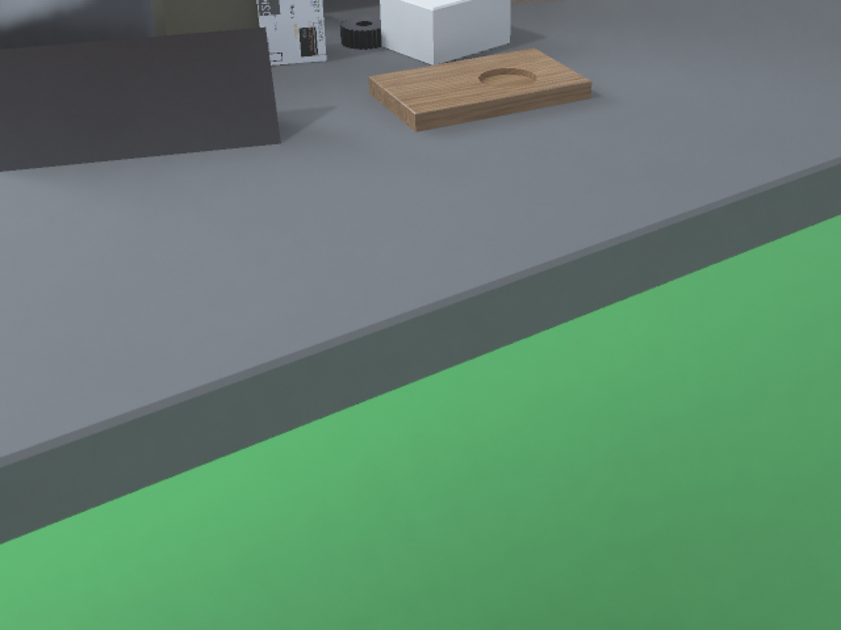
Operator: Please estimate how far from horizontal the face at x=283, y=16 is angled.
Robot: 90°.
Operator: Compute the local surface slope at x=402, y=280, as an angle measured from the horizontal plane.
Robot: 0°.
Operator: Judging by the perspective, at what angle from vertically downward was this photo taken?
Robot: 59°.
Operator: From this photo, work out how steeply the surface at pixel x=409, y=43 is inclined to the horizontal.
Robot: 90°.
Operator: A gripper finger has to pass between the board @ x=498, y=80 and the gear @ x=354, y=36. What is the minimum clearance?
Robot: 2.6 in.
